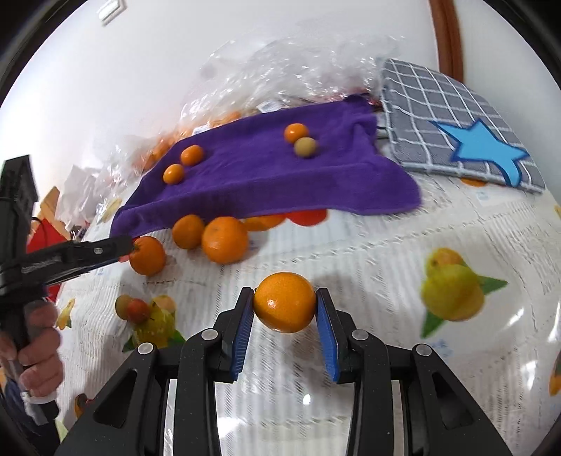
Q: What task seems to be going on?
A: Picking up small round fruit
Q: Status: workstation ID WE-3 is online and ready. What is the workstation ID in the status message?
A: The workstation ID is WE-3.
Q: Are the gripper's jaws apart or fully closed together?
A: Apart, around a round orange object
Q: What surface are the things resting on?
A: They are on a table covered with a shiny white cloth printed with fruit and rows of small grey marks.
Q: Is the point at x=116, y=292 nearer to the camera than the tablecloth near x=386, y=253, or the other way round?
A: the tablecloth near x=386, y=253
Q: Find the depth of the point at x=188, y=354. Measure in cm.
A: about 6.1 cm
